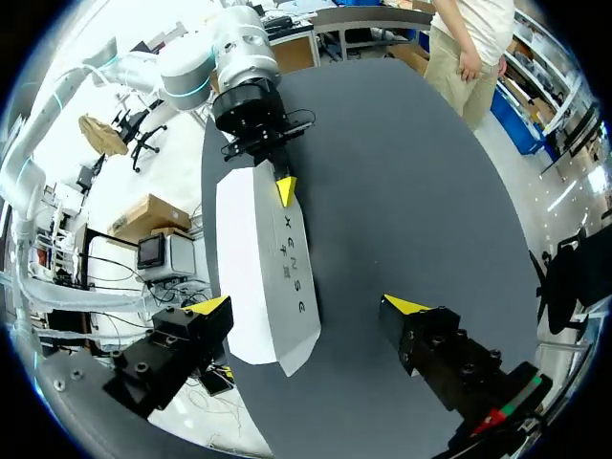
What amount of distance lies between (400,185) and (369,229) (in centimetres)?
10.6

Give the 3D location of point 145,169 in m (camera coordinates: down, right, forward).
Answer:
(-0.704, -1.890, 1.701)

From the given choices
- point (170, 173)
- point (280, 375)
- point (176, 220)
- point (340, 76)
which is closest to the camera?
point (280, 375)

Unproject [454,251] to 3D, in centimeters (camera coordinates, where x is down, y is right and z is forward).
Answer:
(3.9, 26.4, 29.2)

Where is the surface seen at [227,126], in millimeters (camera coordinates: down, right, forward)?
(-120, -94, 198)

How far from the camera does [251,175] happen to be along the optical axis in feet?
0.621

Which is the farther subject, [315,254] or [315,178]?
[315,178]

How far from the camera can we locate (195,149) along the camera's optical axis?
5.089 feet

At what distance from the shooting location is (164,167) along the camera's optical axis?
160.0 centimetres

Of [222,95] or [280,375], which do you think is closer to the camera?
[222,95]

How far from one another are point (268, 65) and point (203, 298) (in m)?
1.173

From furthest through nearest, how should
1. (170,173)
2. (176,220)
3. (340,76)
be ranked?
1. (170,173)
2. (176,220)
3. (340,76)

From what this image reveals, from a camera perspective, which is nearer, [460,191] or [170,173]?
[460,191]

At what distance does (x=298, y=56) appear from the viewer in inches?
39.08

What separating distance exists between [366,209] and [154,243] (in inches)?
45.95

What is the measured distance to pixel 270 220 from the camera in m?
0.202

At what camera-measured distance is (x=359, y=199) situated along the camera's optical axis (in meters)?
0.352

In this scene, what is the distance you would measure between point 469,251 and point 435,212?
103mm

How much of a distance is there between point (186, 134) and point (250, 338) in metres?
2.239

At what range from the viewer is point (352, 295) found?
31.0cm

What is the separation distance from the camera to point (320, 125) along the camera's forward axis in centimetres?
41.5

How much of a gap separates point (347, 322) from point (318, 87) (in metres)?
0.572

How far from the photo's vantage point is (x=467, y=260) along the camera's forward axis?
0.282m
